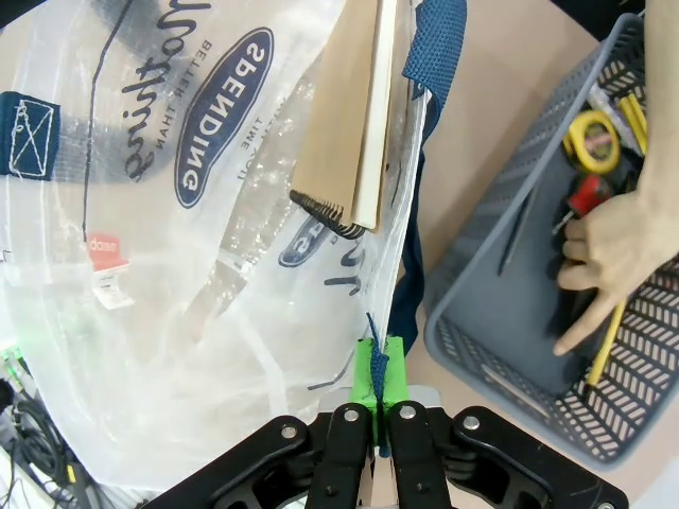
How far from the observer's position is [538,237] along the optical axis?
1.046 ft

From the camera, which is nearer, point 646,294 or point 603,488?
point 603,488

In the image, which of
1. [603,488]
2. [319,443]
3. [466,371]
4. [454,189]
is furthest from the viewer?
[454,189]

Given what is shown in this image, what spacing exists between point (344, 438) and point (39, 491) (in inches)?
40.76

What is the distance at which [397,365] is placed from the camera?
0.422ft

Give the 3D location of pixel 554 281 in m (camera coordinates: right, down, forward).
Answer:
(0.204, 0.014, 0.319)

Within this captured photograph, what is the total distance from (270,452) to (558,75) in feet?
1.301

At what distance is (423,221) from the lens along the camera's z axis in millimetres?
337

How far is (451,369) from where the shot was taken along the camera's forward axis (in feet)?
0.773

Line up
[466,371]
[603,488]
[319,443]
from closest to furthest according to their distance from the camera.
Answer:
[603,488] → [319,443] → [466,371]

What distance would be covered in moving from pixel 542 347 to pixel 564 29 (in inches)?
12.89

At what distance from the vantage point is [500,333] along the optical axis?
0.332 m

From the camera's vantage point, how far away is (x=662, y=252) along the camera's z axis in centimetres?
20.8

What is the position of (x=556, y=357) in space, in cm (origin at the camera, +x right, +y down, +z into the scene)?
(21.5, 8.9, 32.4)

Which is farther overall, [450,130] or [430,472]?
[450,130]

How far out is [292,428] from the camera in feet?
0.315

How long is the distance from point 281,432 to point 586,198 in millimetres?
318

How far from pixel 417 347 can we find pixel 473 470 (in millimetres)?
258

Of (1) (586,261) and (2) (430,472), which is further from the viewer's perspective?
(1) (586,261)

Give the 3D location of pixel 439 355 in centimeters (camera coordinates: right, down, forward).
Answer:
(6.7, 5.7, 23.4)

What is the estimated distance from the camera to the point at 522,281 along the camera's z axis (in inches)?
12.82

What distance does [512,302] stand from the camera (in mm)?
328

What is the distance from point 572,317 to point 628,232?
11.8 centimetres
